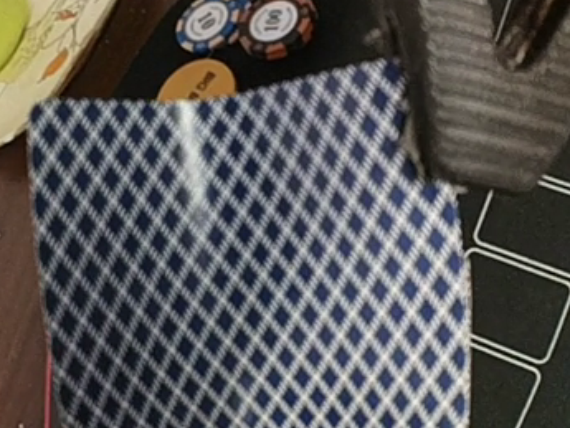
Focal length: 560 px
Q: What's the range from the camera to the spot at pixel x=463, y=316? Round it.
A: The camera is 3 inches from the spot at pixel x=463, y=316.
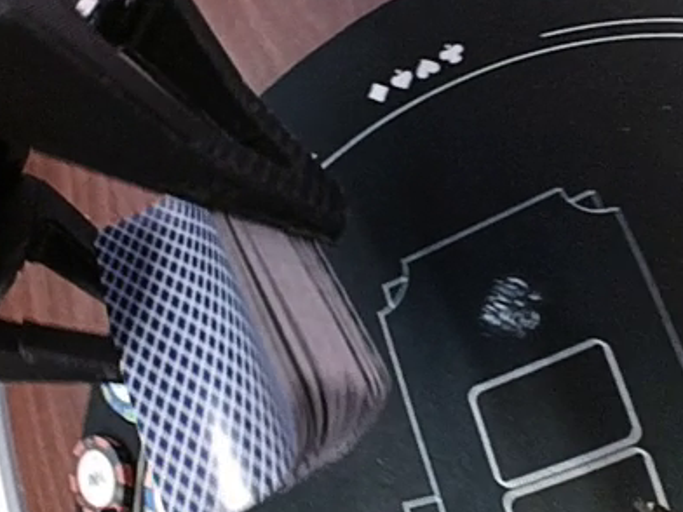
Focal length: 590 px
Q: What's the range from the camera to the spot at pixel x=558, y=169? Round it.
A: The camera is 7 inches from the spot at pixel x=558, y=169.
